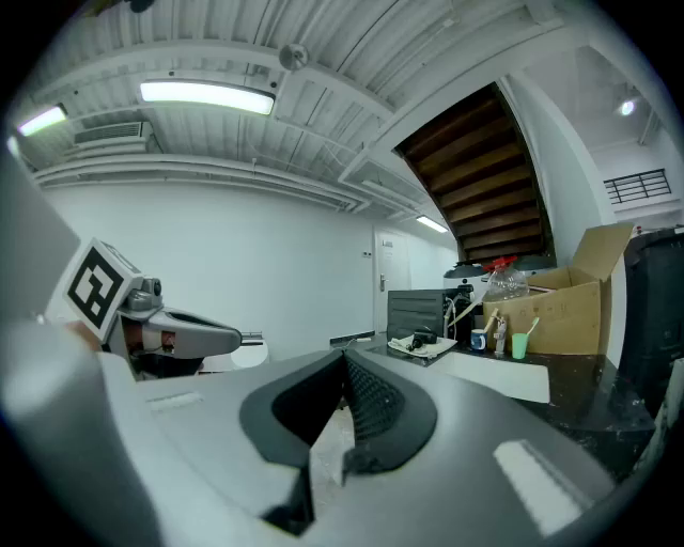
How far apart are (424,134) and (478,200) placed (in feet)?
3.369

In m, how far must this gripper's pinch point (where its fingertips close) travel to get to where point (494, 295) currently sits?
0.983

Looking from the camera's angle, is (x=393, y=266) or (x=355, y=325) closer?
(x=355, y=325)

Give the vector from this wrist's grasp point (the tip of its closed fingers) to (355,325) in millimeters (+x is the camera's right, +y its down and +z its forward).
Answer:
(179, 867, 2492)

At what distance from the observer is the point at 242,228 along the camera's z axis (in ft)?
6.125

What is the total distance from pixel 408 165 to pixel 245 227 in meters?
2.190

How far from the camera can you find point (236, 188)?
1.847 m

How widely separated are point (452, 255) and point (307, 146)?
5143 millimetres

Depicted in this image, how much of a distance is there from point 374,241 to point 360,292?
3.309 feet

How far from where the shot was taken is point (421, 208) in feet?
9.755

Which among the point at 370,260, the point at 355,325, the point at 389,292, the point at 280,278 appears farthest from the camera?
the point at 370,260

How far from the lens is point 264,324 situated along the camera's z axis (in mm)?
1891

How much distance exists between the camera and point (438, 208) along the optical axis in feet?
6.292

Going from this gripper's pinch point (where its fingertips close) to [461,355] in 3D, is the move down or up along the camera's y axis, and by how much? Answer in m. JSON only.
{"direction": "down", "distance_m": 0.336}

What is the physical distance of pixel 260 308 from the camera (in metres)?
1.890

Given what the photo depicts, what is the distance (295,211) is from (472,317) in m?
2.490

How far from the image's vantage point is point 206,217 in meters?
1.632

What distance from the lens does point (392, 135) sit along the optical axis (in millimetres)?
1287

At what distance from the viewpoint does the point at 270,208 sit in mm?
2088

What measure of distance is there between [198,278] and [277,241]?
3.653 ft

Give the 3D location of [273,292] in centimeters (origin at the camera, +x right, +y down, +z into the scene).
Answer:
(-94.4, 28.9, 199.7)

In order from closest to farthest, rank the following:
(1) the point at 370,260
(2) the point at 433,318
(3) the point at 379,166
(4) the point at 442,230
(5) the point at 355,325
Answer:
(2) the point at 433,318 → (3) the point at 379,166 → (5) the point at 355,325 → (1) the point at 370,260 → (4) the point at 442,230

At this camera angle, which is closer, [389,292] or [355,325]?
[389,292]

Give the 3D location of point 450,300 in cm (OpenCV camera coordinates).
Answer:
(69.1, 20.0, 93.7)

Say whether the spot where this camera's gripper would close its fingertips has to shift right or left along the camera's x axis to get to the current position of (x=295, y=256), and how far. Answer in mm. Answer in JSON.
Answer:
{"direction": "left", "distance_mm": 692}

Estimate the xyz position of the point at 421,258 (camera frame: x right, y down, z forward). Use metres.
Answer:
(1.904, -0.305, 3.779)

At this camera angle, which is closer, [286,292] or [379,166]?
[379,166]
